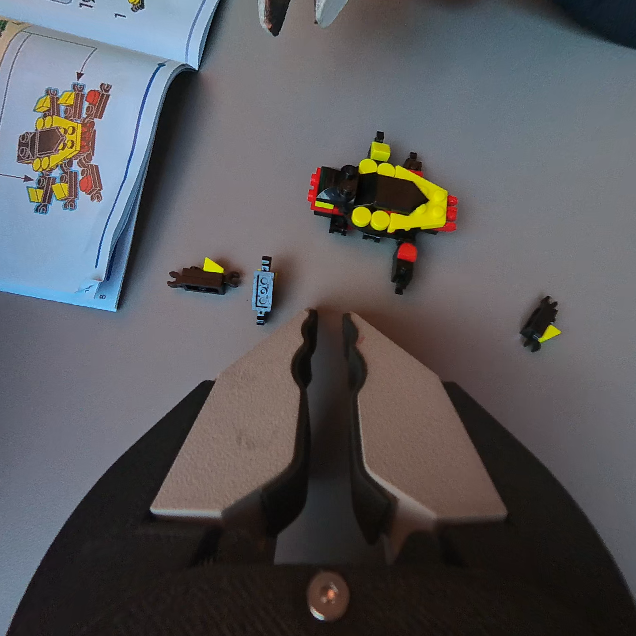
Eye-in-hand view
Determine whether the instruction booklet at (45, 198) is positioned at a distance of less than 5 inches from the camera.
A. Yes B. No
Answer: B
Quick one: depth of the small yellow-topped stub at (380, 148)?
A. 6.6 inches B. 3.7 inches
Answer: A
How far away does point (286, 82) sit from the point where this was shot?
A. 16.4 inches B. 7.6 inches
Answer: B
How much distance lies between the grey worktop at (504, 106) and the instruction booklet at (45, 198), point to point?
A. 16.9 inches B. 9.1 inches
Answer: B
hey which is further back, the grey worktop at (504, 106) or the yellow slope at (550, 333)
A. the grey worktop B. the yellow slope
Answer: A
